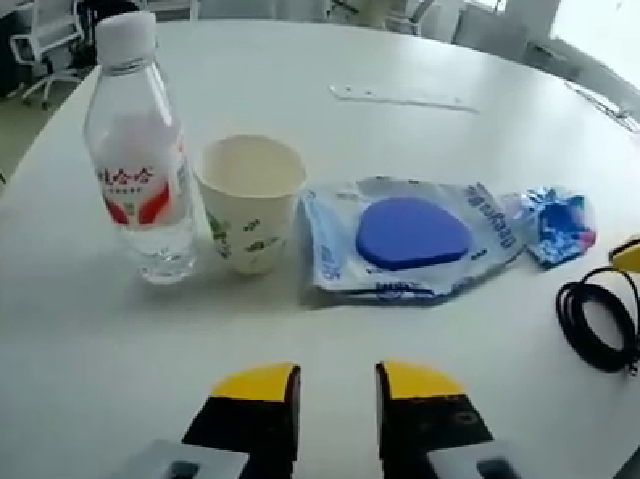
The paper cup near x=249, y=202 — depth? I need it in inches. 7.3 inches
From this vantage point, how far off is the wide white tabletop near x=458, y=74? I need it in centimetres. 77.4 centimetres
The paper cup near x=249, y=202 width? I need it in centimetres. 5.9 centimetres
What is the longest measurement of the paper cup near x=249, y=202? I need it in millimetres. 90 millimetres
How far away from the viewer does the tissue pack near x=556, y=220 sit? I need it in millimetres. 346 millimetres
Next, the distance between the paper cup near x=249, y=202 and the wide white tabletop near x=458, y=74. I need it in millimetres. 771 millimetres
